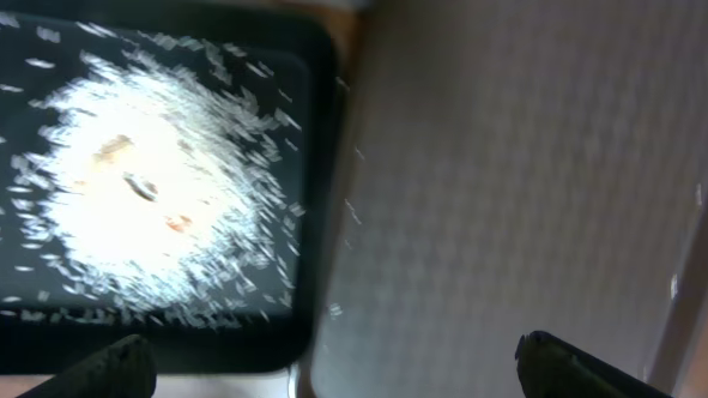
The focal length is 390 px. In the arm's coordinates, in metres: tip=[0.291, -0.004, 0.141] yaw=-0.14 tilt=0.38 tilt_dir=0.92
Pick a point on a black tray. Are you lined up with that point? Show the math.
Black tray: pixel (4, 345)
Spot straight below the gripper: (286, 240)
Offset right in the image ≈ -0.152 m
Offset up in the image ≈ -0.053 m
Image right, in the arm's axes = (cos(yaw), sin(yaw)) = (cos(-0.14), sin(-0.14)) = (0.990, -0.140)
Image up, in the arm's axes = (-sin(yaw), cos(yaw)) = (0.140, 0.990)
Move = offset right · image right + offset up · image up = -0.152 · (0.990, -0.140) + (-0.053) · (0.140, 0.990) = (-0.158, -0.031) m
New position = tip + move = (0.291, -0.004) + (-0.158, -0.031) = (0.133, -0.035) m
Length of the move = √((-0.158)² + (-0.031)²) = 0.161 m
Lined up (within 0.02 m)? 0.161 ≥ 0.02, so no
